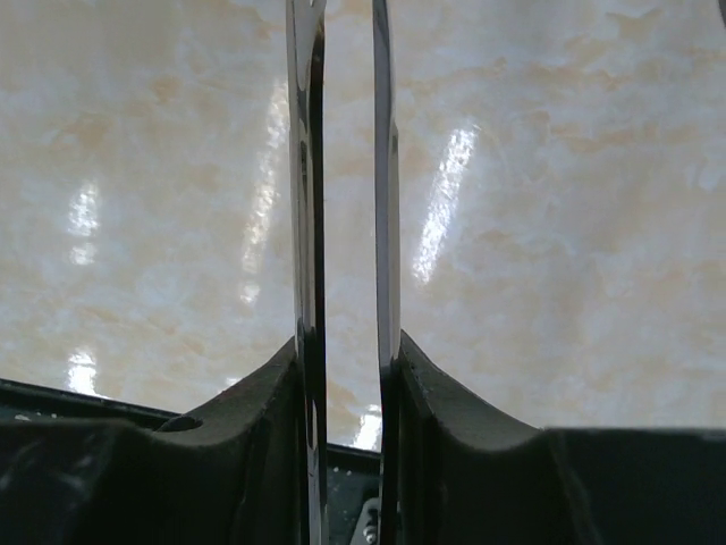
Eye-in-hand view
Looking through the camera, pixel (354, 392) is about 12.1 in away.
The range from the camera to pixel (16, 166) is 9.6 in.
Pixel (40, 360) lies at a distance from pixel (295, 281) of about 7.1 in.
